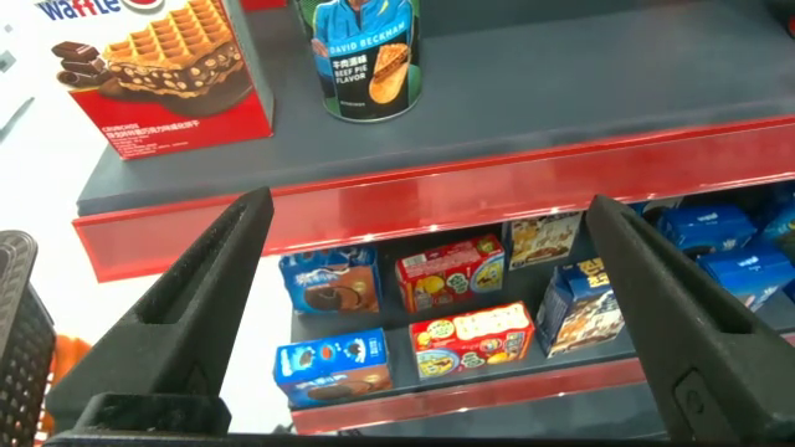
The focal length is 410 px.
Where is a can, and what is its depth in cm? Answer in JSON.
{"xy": [363, 31], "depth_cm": 20.3}
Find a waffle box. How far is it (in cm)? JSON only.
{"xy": [147, 57], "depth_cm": 19.3}
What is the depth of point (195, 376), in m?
0.08
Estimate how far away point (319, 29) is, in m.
0.20
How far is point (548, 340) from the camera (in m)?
0.54
